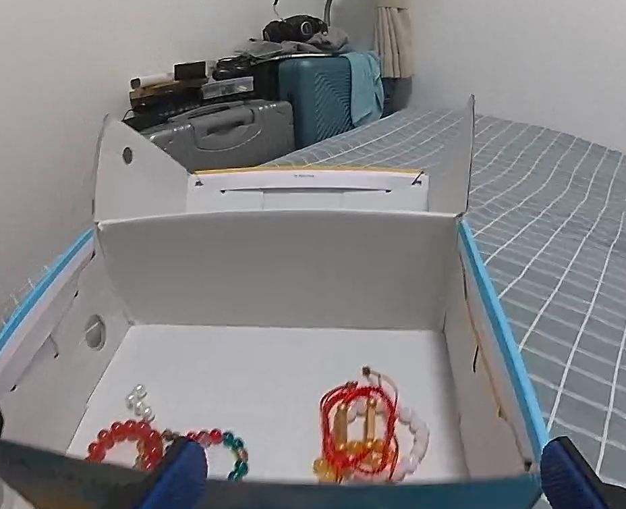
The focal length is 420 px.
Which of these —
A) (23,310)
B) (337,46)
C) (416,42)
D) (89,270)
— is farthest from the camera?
(416,42)

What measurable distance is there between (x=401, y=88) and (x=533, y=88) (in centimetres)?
47.7

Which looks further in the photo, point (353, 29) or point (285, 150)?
point (353, 29)

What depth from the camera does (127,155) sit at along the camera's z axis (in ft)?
1.385

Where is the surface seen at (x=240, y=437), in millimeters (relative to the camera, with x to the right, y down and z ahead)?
(-58, 133, 285)

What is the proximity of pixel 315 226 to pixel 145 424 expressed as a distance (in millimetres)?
208

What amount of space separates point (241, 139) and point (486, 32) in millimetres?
835

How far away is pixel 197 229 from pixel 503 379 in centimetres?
27.1

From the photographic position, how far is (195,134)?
2.920 feet

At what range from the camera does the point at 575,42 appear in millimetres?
937

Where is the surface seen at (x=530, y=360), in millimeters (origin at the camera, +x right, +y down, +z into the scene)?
(197, 93, 331)

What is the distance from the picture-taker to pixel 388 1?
1.161m

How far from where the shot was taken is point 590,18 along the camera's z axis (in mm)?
872

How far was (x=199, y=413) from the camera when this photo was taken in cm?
30.9

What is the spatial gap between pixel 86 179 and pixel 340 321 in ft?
2.902

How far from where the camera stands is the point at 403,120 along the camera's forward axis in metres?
1.204

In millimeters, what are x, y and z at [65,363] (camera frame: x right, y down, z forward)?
(-216, 81, 302)

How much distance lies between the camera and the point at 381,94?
1.294 metres

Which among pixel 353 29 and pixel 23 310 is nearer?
pixel 23 310

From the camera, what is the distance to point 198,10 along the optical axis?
1.018 meters

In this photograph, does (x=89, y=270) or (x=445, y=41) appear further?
(x=445, y=41)

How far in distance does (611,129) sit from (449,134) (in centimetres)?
50.1

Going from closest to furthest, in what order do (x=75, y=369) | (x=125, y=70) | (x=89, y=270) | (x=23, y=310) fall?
(x=23, y=310) < (x=75, y=369) < (x=89, y=270) < (x=125, y=70)
